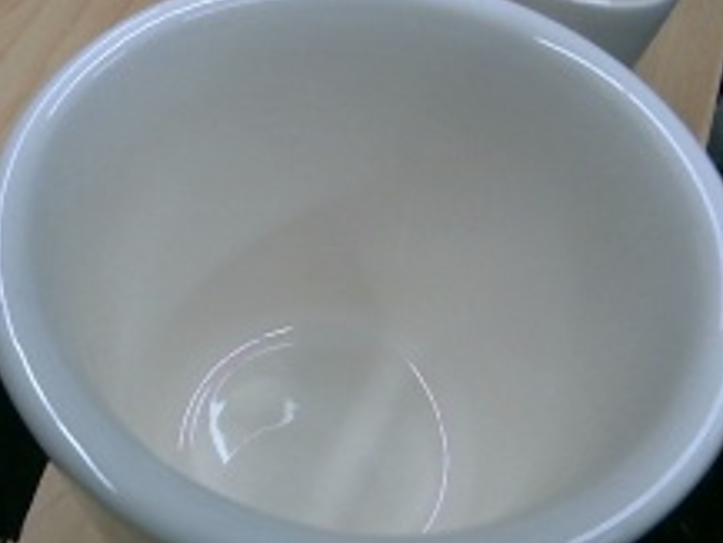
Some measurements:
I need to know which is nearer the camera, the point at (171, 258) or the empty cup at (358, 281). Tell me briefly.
Should be the point at (171, 258).
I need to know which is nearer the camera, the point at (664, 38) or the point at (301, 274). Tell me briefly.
Should be the point at (301, 274).
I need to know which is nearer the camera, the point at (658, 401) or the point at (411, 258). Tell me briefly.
Should be the point at (658, 401).
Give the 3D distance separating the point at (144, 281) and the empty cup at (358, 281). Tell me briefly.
Estimated: 3.9 centimetres.
